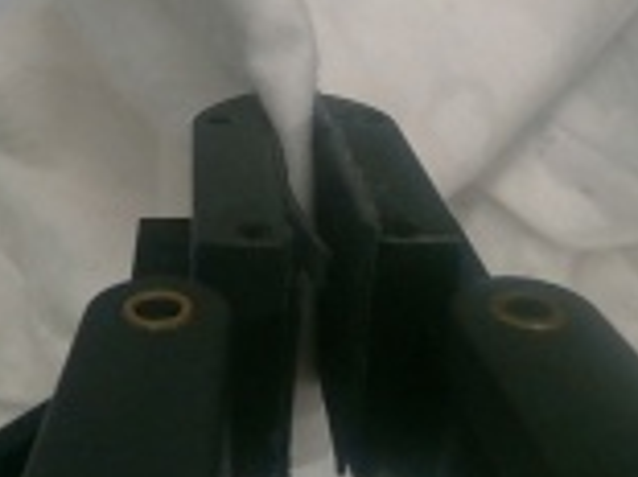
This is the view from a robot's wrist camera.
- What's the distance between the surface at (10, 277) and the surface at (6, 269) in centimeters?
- 0.2cm
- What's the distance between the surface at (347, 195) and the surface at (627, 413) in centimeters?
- 3.4cm
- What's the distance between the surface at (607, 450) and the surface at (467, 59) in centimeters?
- 12.5cm
